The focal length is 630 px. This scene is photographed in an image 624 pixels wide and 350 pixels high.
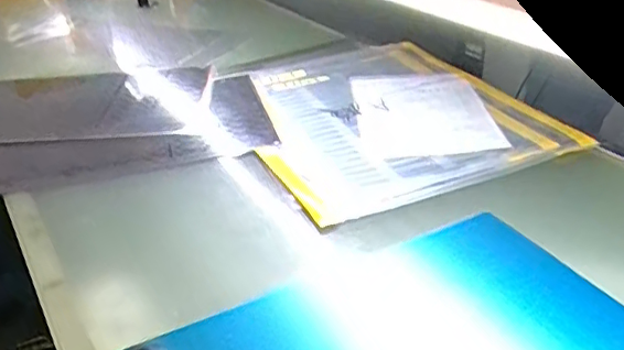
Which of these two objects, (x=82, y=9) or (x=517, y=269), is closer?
(x=517, y=269)

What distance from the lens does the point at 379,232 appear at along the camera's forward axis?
78.7 cm

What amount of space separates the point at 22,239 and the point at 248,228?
29.1 cm

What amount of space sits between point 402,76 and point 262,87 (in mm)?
269

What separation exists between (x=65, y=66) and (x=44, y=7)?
0.306 metres

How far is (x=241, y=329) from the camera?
630 mm

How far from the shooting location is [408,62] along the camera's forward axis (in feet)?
4.179

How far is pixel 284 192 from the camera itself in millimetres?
865

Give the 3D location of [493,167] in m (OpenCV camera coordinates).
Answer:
(0.260, -0.010, 0.900)

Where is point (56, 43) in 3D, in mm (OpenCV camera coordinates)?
(-735, -379, 1810)

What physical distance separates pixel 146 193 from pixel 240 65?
0.554 meters

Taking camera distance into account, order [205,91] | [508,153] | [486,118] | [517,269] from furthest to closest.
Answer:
[205,91], [486,118], [508,153], [517,269]

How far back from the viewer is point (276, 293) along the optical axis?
27.82 inches

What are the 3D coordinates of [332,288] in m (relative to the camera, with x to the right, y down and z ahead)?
(0.023, 0.127, 0.700)

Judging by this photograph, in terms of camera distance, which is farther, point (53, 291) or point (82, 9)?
point (82, 9)

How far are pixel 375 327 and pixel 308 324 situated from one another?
69mm

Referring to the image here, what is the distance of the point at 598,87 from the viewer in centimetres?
141.4

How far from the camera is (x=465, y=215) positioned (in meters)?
0.807

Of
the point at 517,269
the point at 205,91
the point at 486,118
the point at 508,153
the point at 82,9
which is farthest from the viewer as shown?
the point at 82,9

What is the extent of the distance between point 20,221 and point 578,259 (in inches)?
28.14

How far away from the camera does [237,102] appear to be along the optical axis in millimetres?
1132

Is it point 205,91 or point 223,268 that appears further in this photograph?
point 205,91

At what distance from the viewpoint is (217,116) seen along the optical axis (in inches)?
42.78
